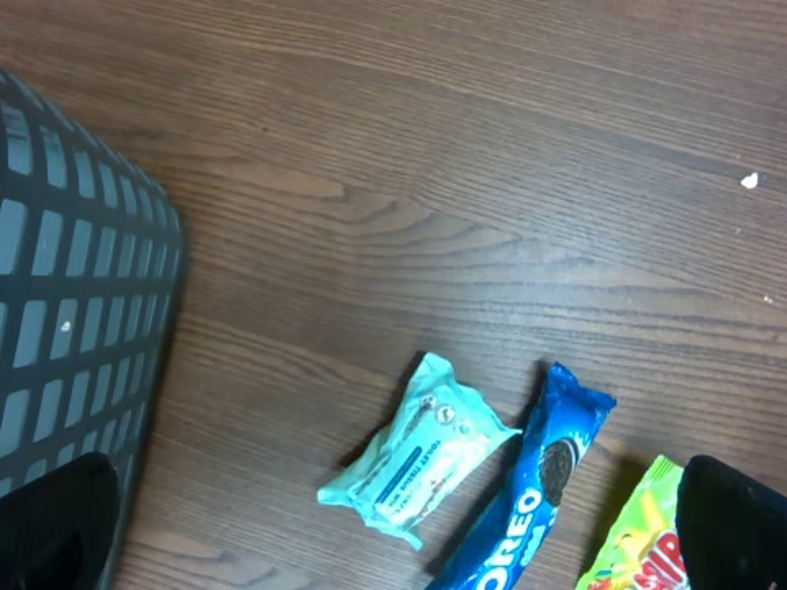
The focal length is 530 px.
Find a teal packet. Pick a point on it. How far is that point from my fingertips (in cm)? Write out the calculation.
Where the fingertips would meet: at (386, 485), depth ~ 9.5 cm
Teal packet: at (445, 433), depth ~ 35.7 cm
Forward = object depth - fingertip depth = 35.7 - 9.5 = 26.2 cm
Right of the fingertips ~ 3.7 cm
Down from the fingertips ~ 5.8 cm
Straight-line distance = sqrt(forward**2 + right**2 + down**2) = sqrt(26.2**2 + 3.7**2 + 5.8**2) = 27.1 cm
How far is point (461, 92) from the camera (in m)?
0.388
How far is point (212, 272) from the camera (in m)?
0.396
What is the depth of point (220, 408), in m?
0.397
